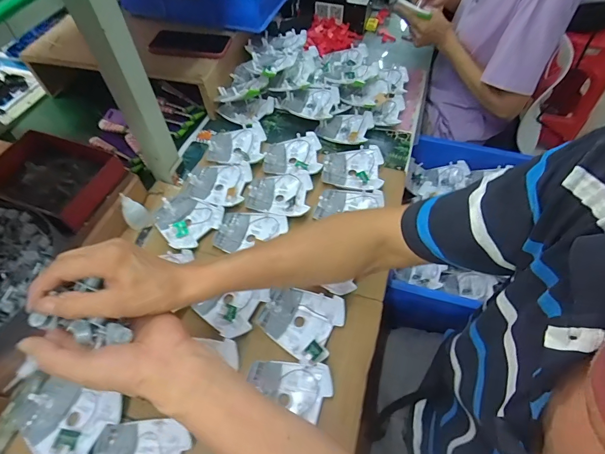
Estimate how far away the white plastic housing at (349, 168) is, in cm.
65.1
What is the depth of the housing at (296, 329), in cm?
48.9
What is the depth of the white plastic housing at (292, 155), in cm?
66.5
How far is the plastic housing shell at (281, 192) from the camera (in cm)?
61.6
